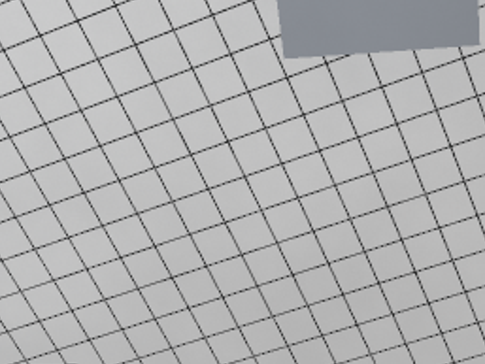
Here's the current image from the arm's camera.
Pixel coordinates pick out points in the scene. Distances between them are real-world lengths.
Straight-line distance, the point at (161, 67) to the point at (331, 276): 9.5 cm.
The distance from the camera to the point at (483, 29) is 29.7 cm.
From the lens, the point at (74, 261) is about 35.8 cm away.
